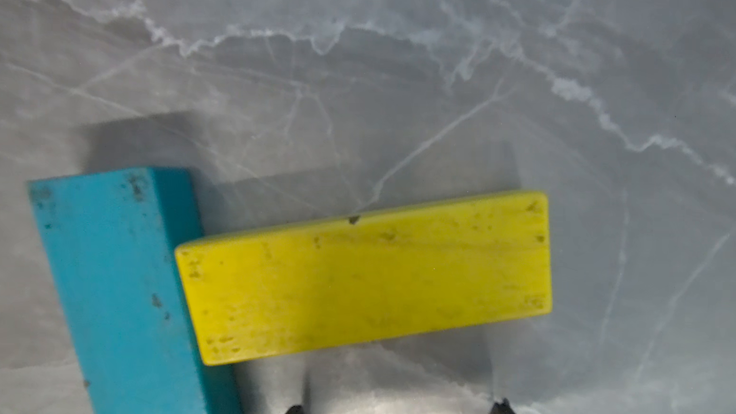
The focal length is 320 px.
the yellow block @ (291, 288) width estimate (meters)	0.030
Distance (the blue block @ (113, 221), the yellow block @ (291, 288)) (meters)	0.043
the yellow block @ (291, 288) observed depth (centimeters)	7.9
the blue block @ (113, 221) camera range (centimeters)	7.5
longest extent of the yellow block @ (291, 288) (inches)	3.5
